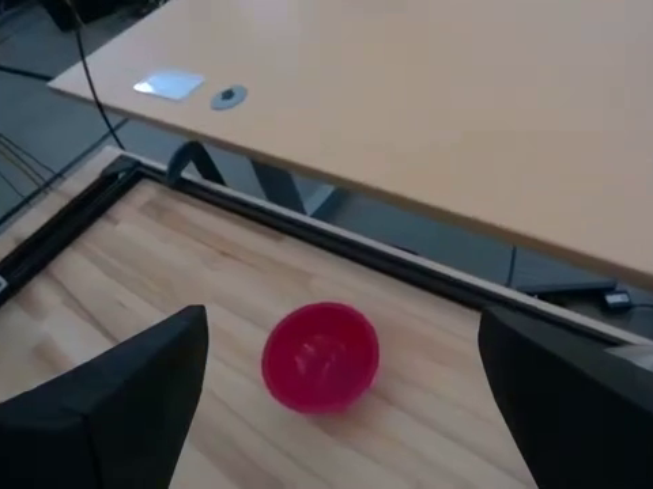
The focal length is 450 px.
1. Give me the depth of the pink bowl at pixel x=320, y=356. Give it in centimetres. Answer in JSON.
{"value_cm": 46.6}
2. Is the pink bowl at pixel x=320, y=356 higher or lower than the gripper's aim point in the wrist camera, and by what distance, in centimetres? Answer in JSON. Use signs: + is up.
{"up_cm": -21.5}
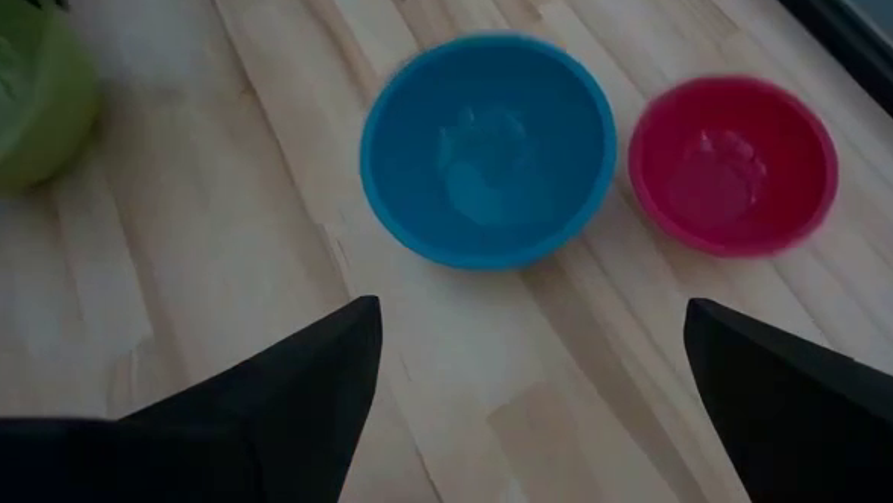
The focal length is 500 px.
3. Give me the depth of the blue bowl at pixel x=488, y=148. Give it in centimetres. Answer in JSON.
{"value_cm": 35.5}
